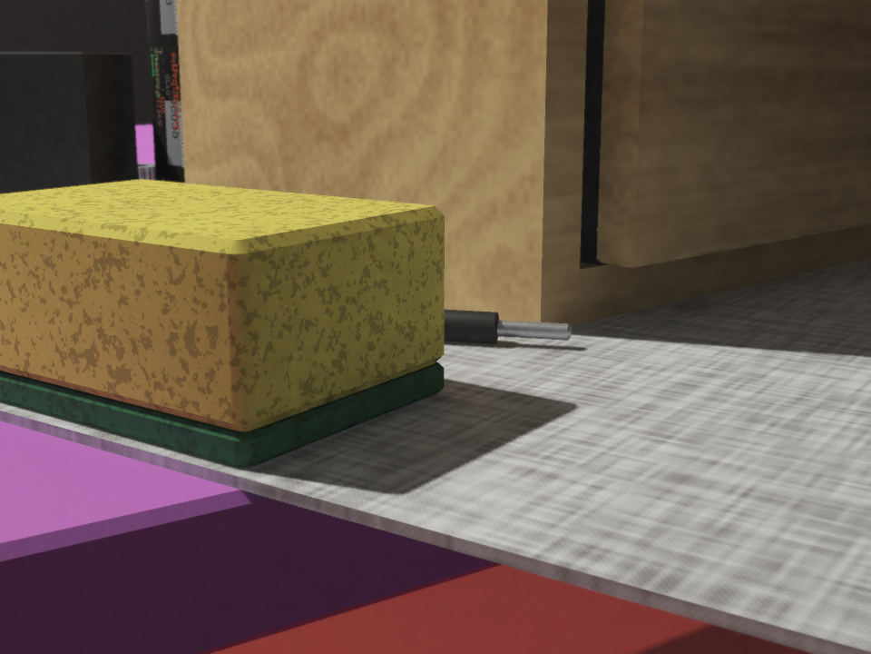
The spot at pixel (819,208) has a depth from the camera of 13.7 in.
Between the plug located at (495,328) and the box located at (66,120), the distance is 9.4 in.
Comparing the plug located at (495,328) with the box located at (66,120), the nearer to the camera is the plug.
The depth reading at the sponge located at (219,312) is 7.4 in.
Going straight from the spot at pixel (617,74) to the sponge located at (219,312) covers 5.5 in.
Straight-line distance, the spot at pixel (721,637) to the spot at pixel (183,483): 72.9 in.
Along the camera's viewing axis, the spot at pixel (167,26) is 17.6 in out.
